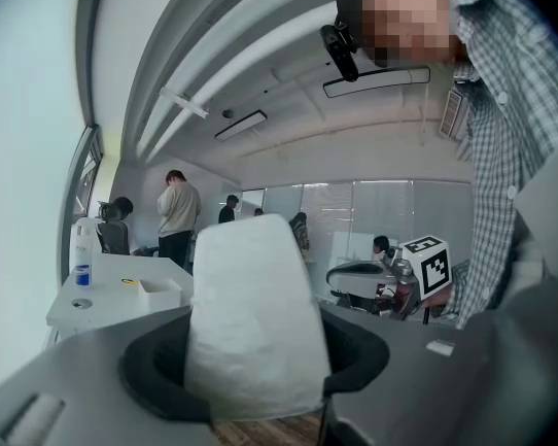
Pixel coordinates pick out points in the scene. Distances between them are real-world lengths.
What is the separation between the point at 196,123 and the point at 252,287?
392.1cm

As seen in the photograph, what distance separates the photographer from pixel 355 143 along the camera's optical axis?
2.858m

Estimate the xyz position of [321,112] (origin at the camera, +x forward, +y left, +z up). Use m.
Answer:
(2.595, -0.846, 2.067)

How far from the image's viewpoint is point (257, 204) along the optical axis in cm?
422.9

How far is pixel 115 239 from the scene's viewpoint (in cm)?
97.2

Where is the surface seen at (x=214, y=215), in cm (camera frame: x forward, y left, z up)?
(384.3, 167.8, 20.0)

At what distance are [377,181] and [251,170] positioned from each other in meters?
3.179

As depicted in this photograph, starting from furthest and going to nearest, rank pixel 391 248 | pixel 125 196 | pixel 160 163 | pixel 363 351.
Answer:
pixel 160 163, pixel 125 196, pixel 391 248, pixel 363 351

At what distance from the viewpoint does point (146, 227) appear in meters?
2.452

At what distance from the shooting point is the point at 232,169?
4.308m

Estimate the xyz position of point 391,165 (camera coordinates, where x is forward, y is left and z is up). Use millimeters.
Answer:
(2470, -2047, 1039)

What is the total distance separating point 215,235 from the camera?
89mm

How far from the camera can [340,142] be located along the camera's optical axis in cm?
303.6

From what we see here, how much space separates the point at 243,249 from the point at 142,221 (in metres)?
3.513

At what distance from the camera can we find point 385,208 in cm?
250.1

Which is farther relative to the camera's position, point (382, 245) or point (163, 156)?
point (163, 156)

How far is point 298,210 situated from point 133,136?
3.182 metres

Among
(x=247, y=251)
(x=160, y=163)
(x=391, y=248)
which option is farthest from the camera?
(x=160, y=163)

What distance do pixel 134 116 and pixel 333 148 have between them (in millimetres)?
3357

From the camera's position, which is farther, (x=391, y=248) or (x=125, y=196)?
(x=125, y=196)

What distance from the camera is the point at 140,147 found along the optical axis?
1539mm

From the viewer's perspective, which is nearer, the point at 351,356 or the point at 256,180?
the point at 351,356

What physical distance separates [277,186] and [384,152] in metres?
2.466
